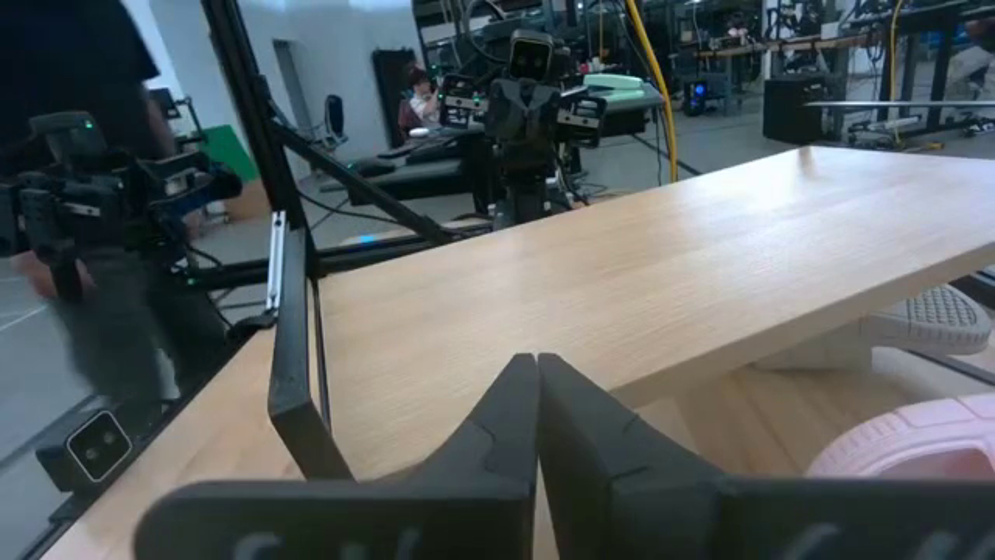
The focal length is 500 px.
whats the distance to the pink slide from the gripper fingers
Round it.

around 17 cm

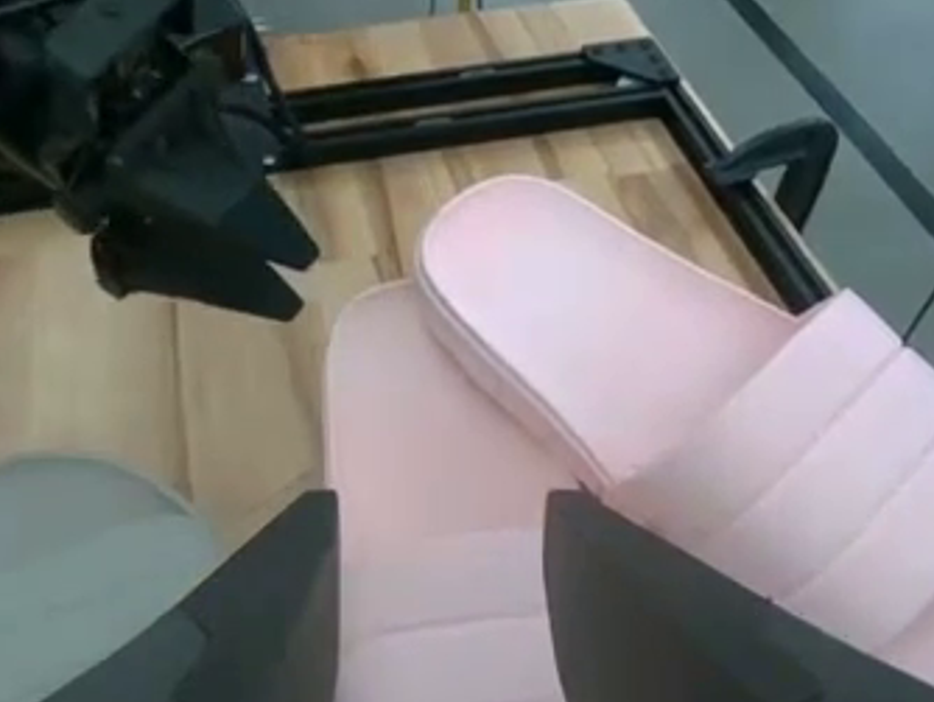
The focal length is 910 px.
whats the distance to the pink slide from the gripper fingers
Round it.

around 20 cm

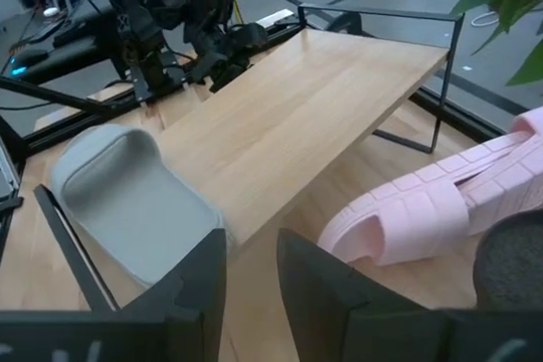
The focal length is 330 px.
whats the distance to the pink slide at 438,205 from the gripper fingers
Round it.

around 24 cm

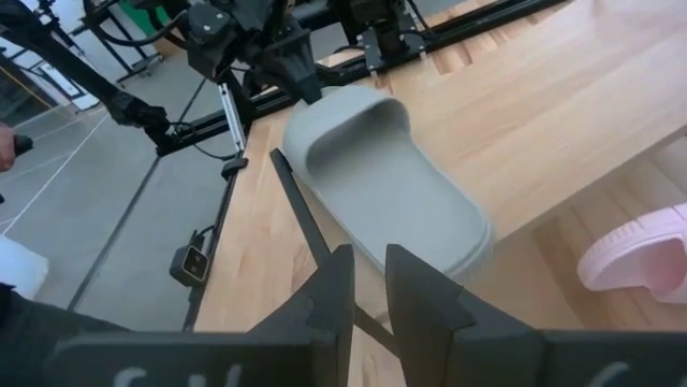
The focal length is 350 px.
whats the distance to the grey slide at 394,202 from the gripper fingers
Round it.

around 14 cm

